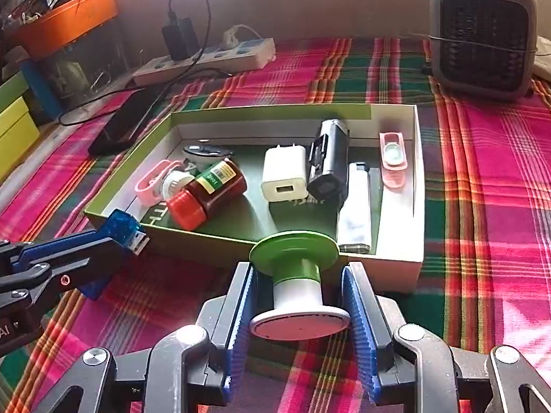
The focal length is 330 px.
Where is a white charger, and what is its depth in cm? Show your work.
Location: (285, 163)
Edge pixels: (262, 174), (305, 173)
Apparent size = sqrt((305 - 262)**2 + (174 - 173)**2) = 43 px
True size ~ 3.2 cm
Distance = focal length * true size / apparent size = 330 * 3.2 / 43 = 24.6 cm
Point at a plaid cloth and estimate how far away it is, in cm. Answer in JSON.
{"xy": [549, 256], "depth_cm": 16.3}
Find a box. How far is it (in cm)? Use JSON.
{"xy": [224, 242], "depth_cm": 17.9}
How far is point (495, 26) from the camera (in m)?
0.246
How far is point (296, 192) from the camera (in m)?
0.235
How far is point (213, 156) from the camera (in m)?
0.264
